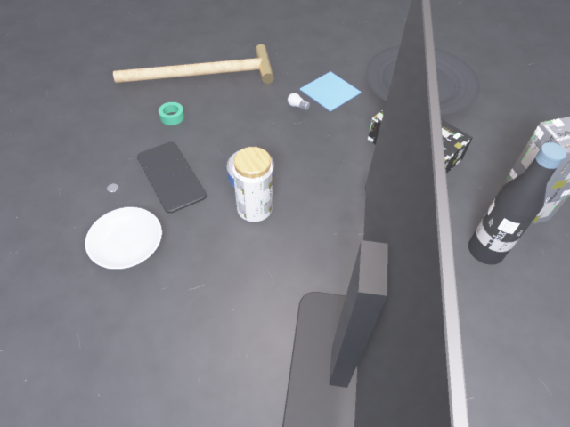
In this picture, how far from the camera is the phone located at (171, 177) in metres? 0.836 metres
In this picture, how far from the camera is the bottle located at (515, 207) in metres? 0.639 metres
In this picture, how far from the camera is the hammer located at (201, 68) in metres? 1.011 metres
In this picture, how far from the camera is the jar located at (253, 183) in metres? 0.704 metres
In this picture, how far from the camera is the surface at (187, 181) in metres? 0.832 metres
In this picture, how far from the camera is the surface at (548, 201) in metres? 0.745 metres
how far the jar located at (253, 183) from the hammer located at (201, 68)
Answer in metres. 0.432 metres
Given the surface at (124, 289) and the surface at (77, 189), return the one farther from the camera. the surface at (77, 189)
